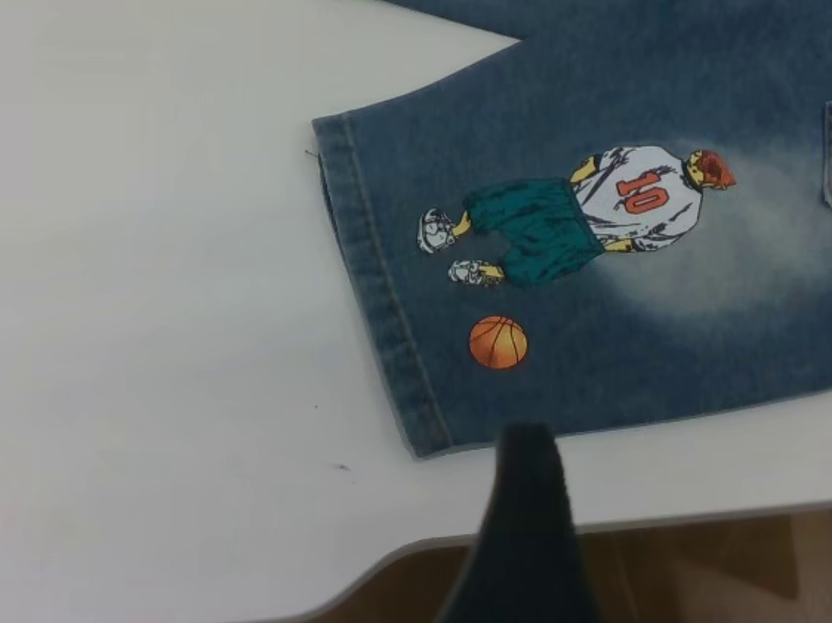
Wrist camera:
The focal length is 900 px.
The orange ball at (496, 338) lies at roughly 0.425 m from the camera.
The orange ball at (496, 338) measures 0.026 m across.
